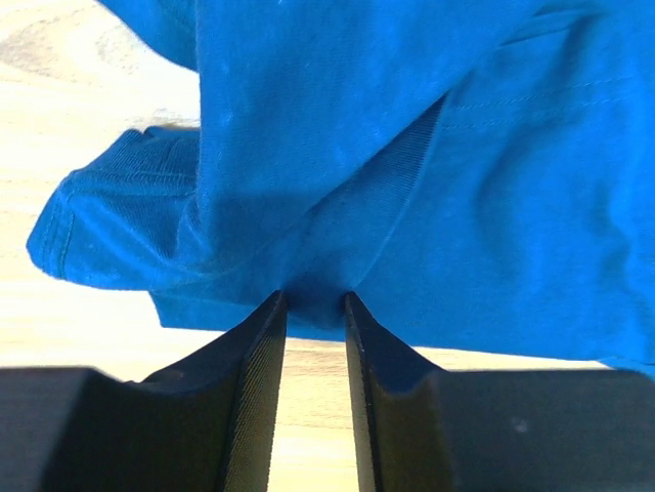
**Question:** Tell me if the tool tip is pointed at the navy cloth @ (430, 185) with no more than 2 centimeters of miss. Return a boolean.
**Answer:** False

**Question:** Along the approach direction, how far is the navy cloth @ (430, 185) past the fingertips? Use a full sentence.
**Answer:** The axial distance from the jaws to the navy cloth @ (430, 185) is 2.5 centimeters.

